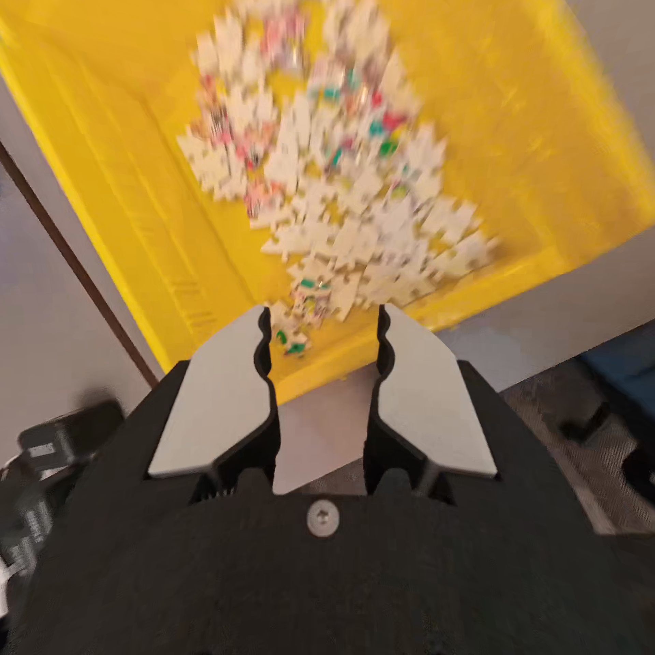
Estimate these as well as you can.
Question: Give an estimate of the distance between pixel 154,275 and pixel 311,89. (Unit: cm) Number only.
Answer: 17.1

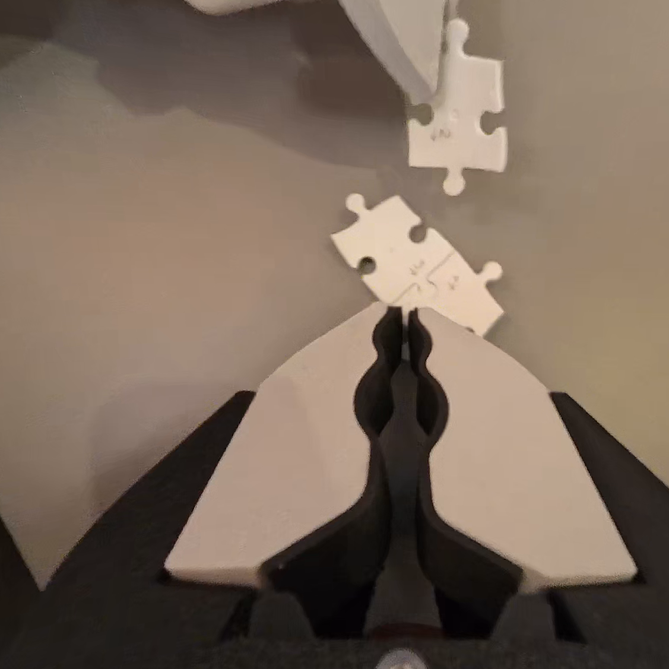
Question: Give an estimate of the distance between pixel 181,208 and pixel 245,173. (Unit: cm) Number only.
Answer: 2.3

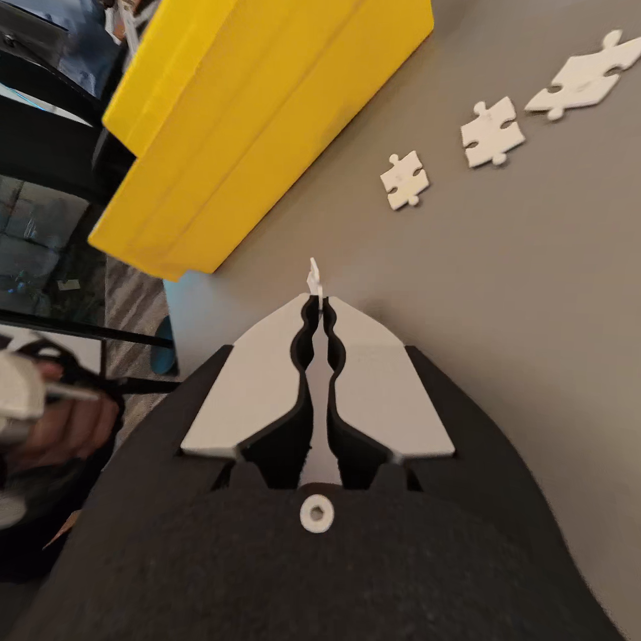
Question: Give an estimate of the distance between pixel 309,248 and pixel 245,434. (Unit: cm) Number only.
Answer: 16.8

